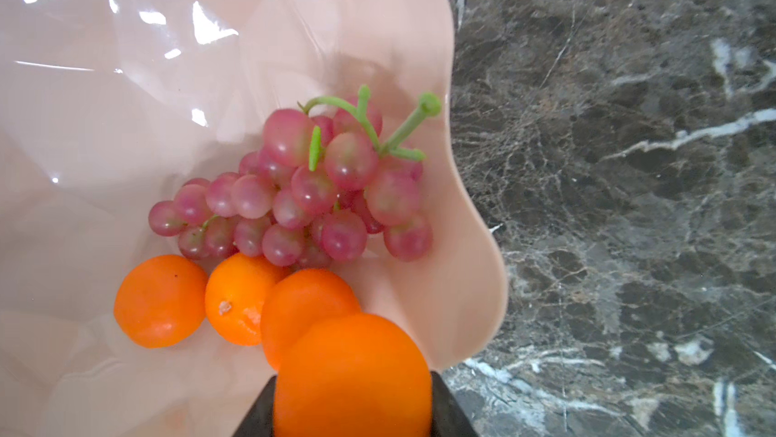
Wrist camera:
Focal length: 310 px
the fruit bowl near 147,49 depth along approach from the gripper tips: 11.0 centimeters
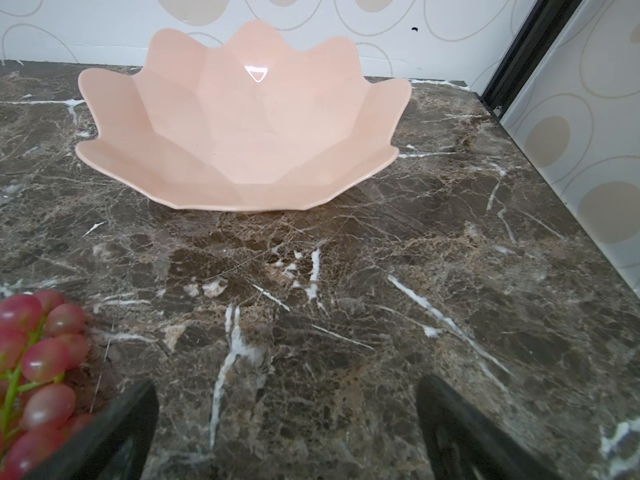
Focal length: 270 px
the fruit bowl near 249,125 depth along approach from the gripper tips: 24.5 centimeters
